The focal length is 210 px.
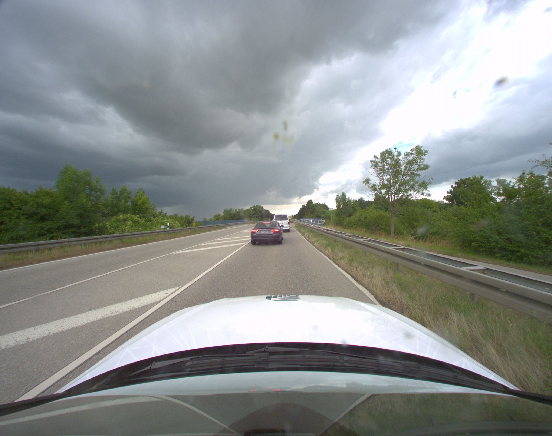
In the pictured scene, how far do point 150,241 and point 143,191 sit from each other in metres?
12.9

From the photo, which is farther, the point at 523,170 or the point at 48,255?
the point at 48,255

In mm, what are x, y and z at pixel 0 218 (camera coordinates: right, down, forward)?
(-14038, 111, 10387)

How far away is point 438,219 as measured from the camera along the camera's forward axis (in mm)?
12201

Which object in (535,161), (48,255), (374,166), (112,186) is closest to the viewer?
(535,161)

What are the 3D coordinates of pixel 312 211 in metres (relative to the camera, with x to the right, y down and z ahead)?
(10.75, -1.55, 68.39)

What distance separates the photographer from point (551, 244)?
235 inches

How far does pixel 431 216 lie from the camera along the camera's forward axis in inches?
552

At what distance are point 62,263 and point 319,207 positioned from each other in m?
63.6

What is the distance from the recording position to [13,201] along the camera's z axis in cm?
1132

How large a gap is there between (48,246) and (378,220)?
20273mm

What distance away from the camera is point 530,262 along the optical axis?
6.37 m

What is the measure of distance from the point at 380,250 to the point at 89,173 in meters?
18.1

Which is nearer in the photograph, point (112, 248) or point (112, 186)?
point (112, 248)

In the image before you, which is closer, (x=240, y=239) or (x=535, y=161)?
(x=535, y=161)

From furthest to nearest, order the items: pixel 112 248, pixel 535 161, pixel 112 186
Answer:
pixel 112 186, pixel 112 248, pixel 535 161

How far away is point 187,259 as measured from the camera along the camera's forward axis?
25.6ft

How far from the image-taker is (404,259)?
4.24 m

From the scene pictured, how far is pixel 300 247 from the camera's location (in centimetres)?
1058

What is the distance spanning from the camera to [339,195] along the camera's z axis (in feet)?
95.0

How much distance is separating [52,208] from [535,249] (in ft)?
75.4

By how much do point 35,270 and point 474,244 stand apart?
14970mm

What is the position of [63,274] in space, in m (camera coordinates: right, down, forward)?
(-6.28, 1.65, 5.98)
